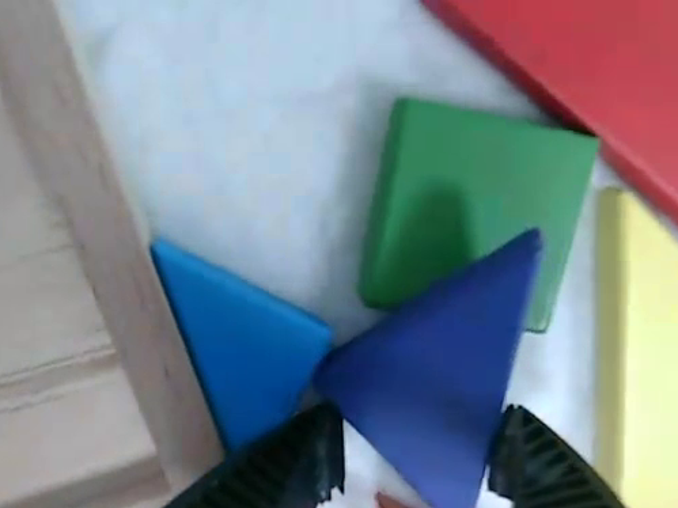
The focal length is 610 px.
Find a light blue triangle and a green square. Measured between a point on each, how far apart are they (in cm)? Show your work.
Light blue triangle: pixel (241, 341), depth ≈ 10.8 cm
Green square: pixel (465, 190), depth ≈ 10.7 cm
Offset across the image ≈ 4.7 cm
Depth offset = 10.8 - 10.7 = 0.1 cm
Straight-line distance = √(offset across the image² + depth offset²) = √(4.7² + 0.1²) = 4.7 cm
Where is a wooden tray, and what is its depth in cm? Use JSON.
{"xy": [99, 272], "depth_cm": 10.1}
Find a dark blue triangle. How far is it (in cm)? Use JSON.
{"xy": [438, 368], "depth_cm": 10.3}
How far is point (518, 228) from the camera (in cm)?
11.0
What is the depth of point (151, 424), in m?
0.109
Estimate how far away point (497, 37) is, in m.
0.099
